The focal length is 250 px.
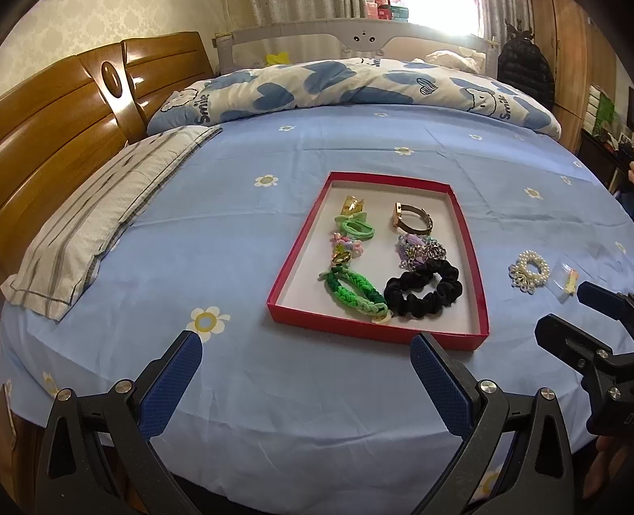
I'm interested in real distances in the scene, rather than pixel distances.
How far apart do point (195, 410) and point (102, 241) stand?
0.38 metres

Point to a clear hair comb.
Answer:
[569, 281]

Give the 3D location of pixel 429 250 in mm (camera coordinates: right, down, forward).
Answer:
(135, -9, 280)

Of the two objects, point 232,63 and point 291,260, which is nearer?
point 291,260

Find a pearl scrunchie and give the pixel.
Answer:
(528, 271)

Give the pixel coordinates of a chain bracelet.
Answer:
[423,251]

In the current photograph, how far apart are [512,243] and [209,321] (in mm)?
431

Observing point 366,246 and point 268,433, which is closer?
point 268,433

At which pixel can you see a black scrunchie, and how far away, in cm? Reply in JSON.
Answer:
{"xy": [424, 289], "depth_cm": 25.6}

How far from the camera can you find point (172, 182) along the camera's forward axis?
1.660 ft

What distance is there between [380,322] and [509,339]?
15.1cm

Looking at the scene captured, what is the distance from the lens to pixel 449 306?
236 millimetres

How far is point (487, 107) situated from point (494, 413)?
3.798 ft

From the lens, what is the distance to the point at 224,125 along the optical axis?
76.9 cm

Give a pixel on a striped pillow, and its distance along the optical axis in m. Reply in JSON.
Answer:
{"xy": [103, 210], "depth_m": 0.362}

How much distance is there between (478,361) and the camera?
18.7 centimetres

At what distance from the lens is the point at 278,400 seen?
183 millimetres

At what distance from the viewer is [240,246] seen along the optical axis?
0.33m

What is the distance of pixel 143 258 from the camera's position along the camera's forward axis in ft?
1.07

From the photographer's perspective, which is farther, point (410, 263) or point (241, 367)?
point (410, 263)

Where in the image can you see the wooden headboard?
(55,130)

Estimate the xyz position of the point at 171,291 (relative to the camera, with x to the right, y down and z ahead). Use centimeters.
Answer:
(-18.3, 4.2, 27.5)

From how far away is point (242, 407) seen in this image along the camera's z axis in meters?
0.18
